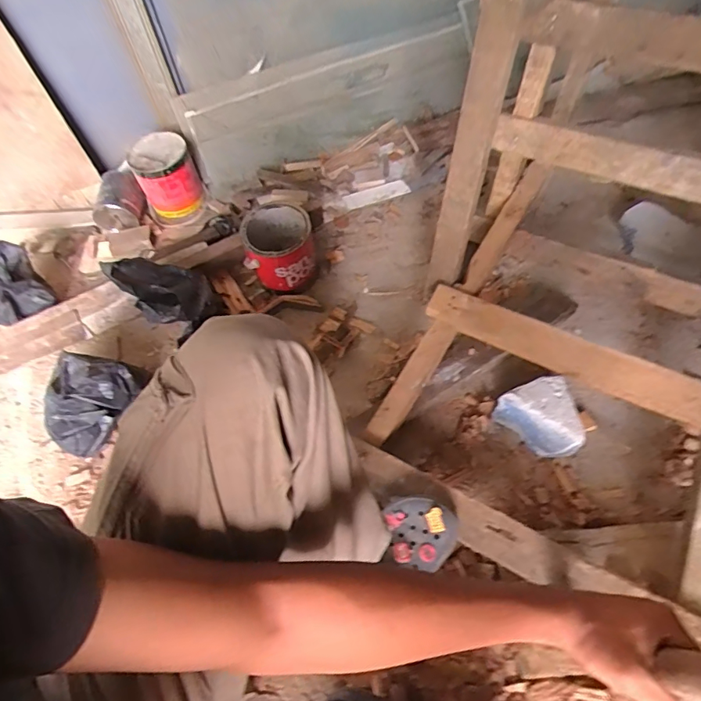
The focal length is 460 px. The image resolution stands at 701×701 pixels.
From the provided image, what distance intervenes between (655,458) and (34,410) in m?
1.227

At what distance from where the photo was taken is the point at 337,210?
1.247 meters

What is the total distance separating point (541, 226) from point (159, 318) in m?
0.947

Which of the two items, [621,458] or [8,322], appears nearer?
[621,458]

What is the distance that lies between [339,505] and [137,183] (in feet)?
3.552

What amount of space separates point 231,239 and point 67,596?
0.949 metres

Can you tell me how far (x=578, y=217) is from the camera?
45.52 inches

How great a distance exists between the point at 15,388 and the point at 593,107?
1.754 metres

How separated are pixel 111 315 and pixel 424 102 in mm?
1060

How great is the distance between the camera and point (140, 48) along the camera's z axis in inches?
44.16

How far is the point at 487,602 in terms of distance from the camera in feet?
1.226

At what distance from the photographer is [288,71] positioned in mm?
1241

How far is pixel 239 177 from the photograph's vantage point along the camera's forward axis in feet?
4.554

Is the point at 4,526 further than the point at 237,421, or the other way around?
the point at 237,421

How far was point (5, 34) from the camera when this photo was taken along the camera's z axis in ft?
3.064

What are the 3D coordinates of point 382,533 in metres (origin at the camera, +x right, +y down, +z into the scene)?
(0.038, 0.217, 0.544)

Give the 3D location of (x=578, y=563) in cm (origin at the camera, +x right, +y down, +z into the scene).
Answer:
(30.9, 28.9, 62.3)

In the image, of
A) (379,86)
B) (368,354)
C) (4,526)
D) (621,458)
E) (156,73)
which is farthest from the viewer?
(379,86)

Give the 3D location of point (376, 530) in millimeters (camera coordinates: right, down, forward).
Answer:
(30, 208, 533)

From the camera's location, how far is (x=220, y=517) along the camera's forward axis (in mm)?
346

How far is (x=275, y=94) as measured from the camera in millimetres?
1274

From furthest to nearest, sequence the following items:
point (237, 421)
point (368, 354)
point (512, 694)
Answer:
1. point (368, 354)
2. point (512, 694)
3. point (237, 421)

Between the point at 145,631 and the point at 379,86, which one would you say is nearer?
the point at 145,631
